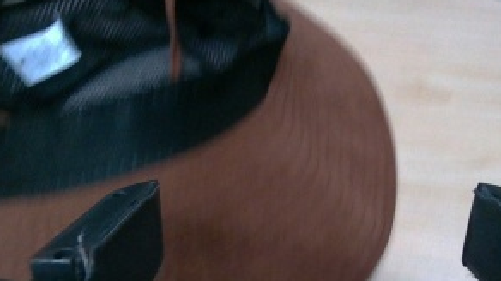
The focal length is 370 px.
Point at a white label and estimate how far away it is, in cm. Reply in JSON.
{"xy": [42, 52], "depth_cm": 25.0}
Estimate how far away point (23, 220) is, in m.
0.19
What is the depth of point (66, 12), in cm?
25.6
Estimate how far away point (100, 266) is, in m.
0.07
